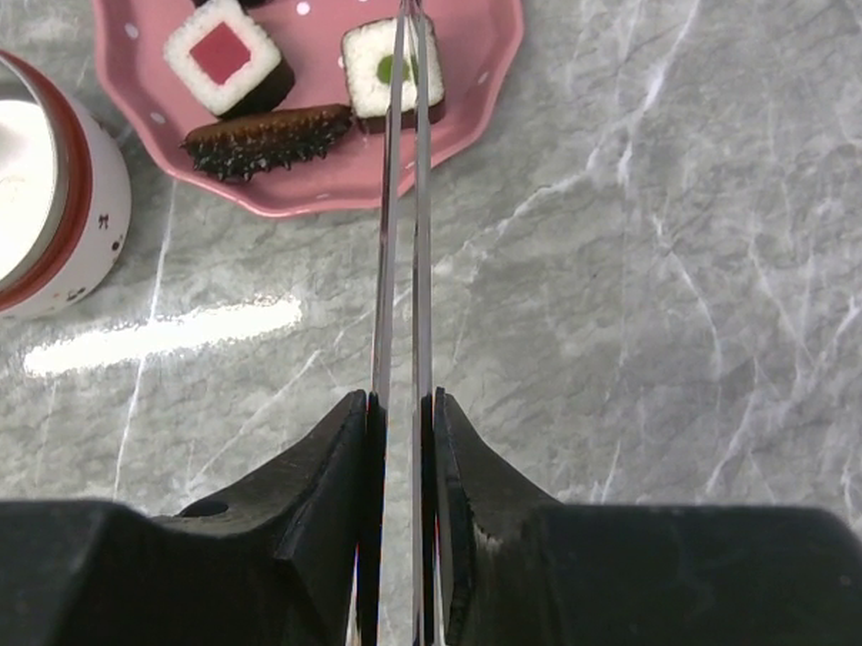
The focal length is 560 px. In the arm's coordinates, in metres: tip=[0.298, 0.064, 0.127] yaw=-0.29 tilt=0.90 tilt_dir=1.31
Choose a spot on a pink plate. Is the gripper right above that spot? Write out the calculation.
Pink plate: pixel (308, 188)
Spot straight below the gripper: (420, 380)
Gap right in the picture ≈ -0.052 m
Gap up in the picture ≈ 0.090 m
Picture right, in the arm's axes = (cos(yaw), sin(yaw)) = (cos(-0.29), sin(-0.29)) = (0.958, -0.286)
Picture up, in the arm's axes = (-sin(yaw), cos(yaw)) = (0.286, 0.958)
Move = gap right × picture right + gap up × picture up = -0.052 × (0.958, -0.286) + 0.090 × (0.286, 0.958) = (-0.024, 0.101) m
New position = tip + move = (0.298, 0.064) + (-0.024, 0.101) = (0.274, 0.165) m
Distance to move = √((-0.024)² + 0.101²) = 0.104 m
Lined up (within 0.02 m)? 0.104 ≥ 0.02, so no
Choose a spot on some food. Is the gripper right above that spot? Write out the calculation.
Food: pixel (227, 59)
Spot straight below the gripper: (420, 380)
Gap right in the picture ≈ -0.081 m
Gap up in the picture ≈ 0.140 m
Picture right, in the arm's axes = (cos(yaw), sin(yaw)) = (cos(-0.29), sin(-0.29)) = (0.958, -0.286)
Picture up, in the arm's axes = (-sin(yaw), cos(yaw)) = (0.286, 0.958)
Move = gap right × picture right + gap up × picture up = -0.081 × (0.958, -0.286) + 0.140 × (0.286, 0.958) = (-0.038, 0.157) m
New position = tip + move = (0.298, 0.064) + (-0.038, 0.157) = (0.260, 0.221) m
Distance to move = √((-0.038)² + 0.157²) = 0.162 m
Lined up (within 0.02 m)? 0.162 ≥ 0.02, so no
